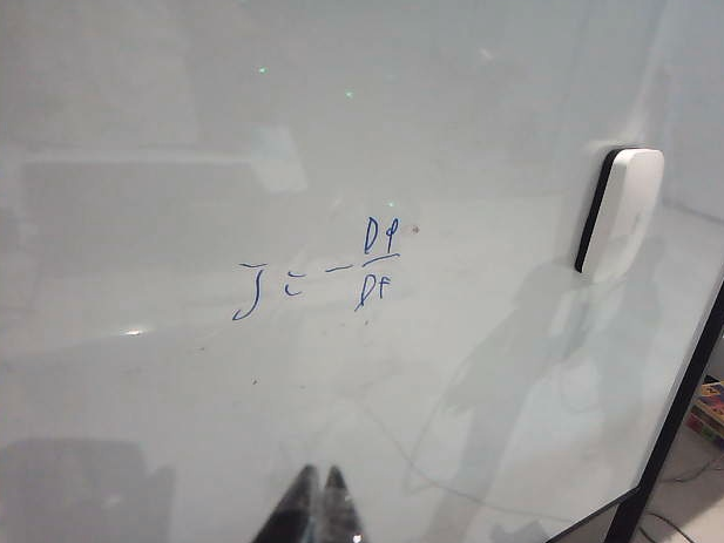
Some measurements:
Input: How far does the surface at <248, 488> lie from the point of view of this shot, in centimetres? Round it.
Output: 39 cm
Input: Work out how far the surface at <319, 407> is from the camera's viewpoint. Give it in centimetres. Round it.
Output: 40 cm
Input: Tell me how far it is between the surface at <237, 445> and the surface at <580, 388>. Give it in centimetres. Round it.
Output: 41 cm
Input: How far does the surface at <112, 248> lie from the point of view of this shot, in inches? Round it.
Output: 11 in
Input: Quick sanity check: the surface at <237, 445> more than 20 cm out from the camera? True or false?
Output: True
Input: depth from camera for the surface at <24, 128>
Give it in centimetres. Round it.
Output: 24 cm
